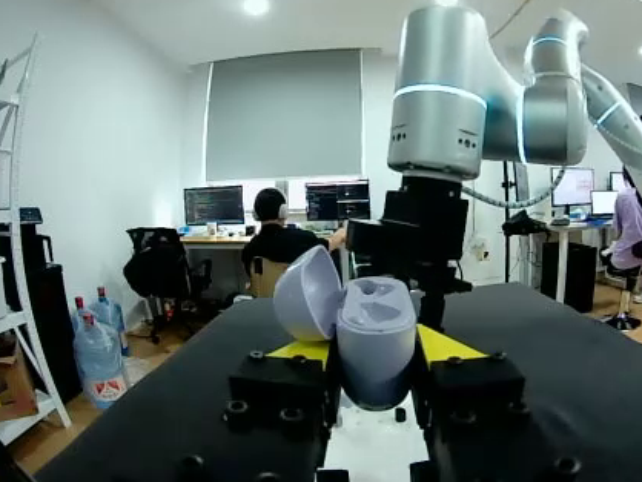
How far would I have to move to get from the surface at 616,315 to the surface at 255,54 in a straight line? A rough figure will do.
Approximately 3.8 metres
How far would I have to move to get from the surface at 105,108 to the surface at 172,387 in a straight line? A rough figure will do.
Approximately 2.4 metres
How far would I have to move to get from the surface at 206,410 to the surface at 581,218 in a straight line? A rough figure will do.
Approximately 2.8 metres
